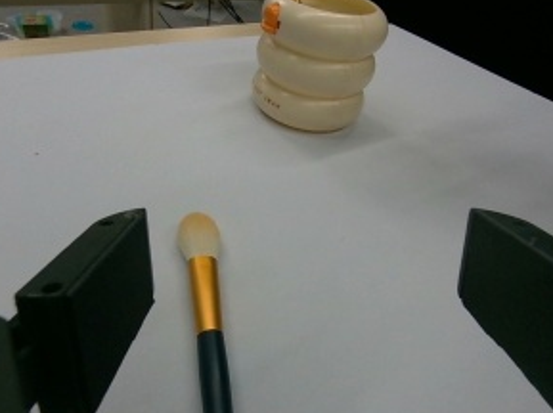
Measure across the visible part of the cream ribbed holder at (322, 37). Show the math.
Actual size ≈ 9.8 cm
Edge pixels: (259, 44), (374, 72)
Apparent size = sqrt((374 - 259)^2 + (72 - 44)^2) = 118 px
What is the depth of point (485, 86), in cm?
53.6
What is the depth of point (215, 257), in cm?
23.0
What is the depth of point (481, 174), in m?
0.364
